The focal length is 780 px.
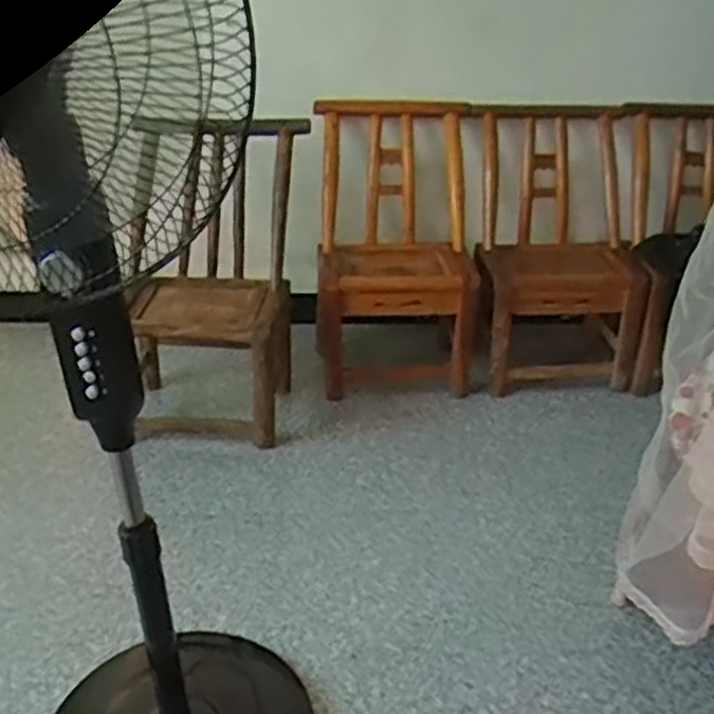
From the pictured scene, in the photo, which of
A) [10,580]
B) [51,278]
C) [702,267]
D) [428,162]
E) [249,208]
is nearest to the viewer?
[51,278]

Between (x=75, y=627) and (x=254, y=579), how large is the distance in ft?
0.954

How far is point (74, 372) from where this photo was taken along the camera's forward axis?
77.5 centimetres

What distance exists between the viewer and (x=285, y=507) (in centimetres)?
149.6

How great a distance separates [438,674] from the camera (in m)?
1.178

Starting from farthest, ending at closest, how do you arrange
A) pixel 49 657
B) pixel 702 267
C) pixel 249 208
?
pixel 249 208
pixel 49 657
pixel 702 267

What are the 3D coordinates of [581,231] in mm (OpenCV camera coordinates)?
(595, -334, 2067)

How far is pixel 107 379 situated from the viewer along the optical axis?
2.557ft

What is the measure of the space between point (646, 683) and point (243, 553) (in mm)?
686

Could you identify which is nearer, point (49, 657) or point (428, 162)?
point (49, 657)

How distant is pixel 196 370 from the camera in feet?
6.184

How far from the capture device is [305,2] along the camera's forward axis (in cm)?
166.7

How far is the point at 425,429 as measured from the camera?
1.708 m

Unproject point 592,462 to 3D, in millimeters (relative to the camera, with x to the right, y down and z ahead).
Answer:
(501, 225, 1656)

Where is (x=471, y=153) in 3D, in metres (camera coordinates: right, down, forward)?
(0.266, -0.472, 1.811)

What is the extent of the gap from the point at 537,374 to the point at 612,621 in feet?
2.161

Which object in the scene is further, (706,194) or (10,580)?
(706,194)

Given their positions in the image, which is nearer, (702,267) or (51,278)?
(51,278)

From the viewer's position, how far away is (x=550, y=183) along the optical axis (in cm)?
182.0

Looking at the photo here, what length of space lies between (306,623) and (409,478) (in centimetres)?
40.6

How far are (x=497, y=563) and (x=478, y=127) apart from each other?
0.968 m

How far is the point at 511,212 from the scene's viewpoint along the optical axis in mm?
1869

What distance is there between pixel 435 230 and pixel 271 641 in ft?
3.529
